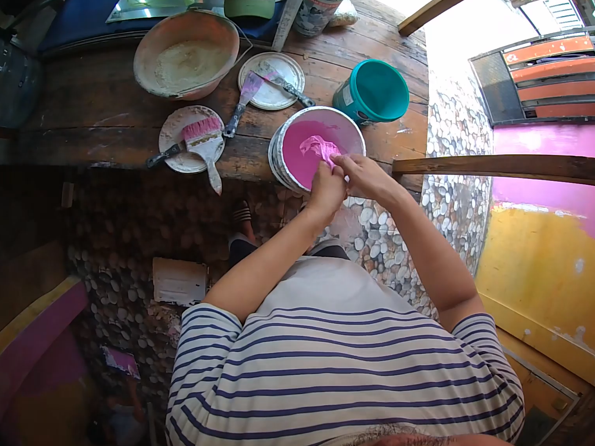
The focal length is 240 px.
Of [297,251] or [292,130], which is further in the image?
[292,130]

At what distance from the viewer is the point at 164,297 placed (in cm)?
127.5

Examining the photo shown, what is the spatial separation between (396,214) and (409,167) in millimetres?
334

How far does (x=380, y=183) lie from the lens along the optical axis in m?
0.350

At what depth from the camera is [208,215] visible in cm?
129.0

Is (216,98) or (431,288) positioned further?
(216,98)

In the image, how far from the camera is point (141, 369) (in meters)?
1.431

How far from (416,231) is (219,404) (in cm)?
35.4

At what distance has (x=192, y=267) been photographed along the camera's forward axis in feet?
4.231

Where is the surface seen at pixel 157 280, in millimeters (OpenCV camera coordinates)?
(-841, 350, 1242)

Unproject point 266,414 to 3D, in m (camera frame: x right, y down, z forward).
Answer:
(-0.029, 0.174, 0.167)

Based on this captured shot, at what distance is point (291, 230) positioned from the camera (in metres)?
0.366

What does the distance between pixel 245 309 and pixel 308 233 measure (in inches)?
6.17

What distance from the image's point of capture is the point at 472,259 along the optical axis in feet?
6.174

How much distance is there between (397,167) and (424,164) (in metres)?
0.130

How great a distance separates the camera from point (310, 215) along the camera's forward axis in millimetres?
369

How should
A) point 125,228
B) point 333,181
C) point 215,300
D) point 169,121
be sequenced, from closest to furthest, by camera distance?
point 215,300 → point 333,181 → point 169,121 → point 125,228

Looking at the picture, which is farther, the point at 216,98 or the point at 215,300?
the point at 216,98

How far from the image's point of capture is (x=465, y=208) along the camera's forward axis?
5.722 ft

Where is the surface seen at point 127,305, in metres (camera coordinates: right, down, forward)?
(-1.172, 0.573, 1.285)

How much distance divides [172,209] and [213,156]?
82.3 cm

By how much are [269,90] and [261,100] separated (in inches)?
1.43

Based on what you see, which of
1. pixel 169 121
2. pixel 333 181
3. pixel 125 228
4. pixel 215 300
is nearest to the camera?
pixel 215 300
